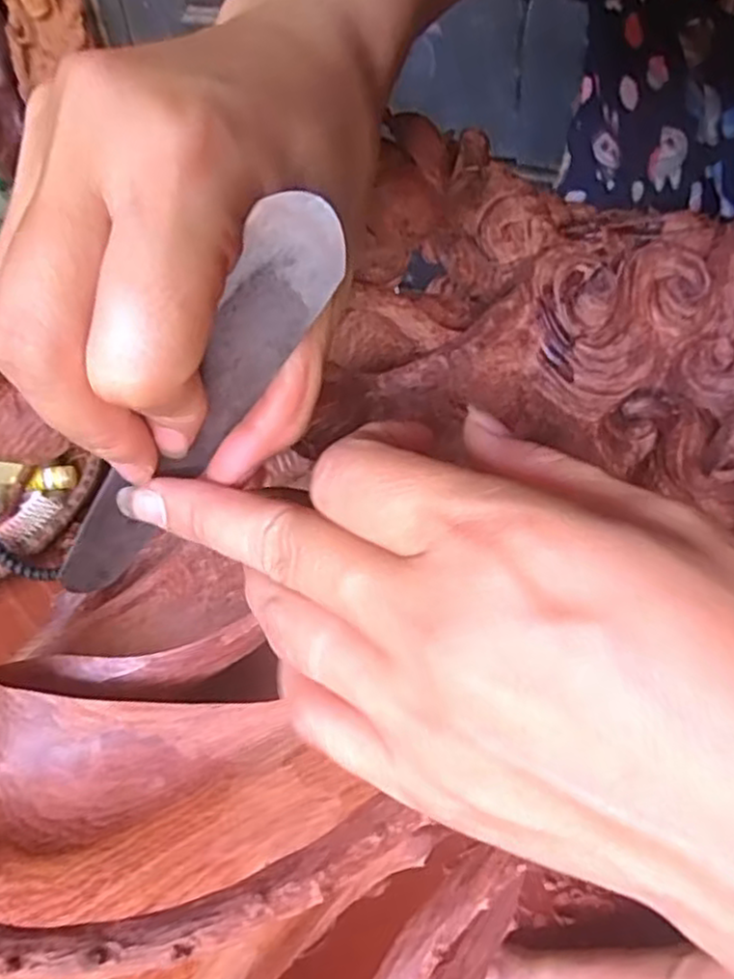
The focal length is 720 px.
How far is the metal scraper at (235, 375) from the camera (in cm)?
18.0
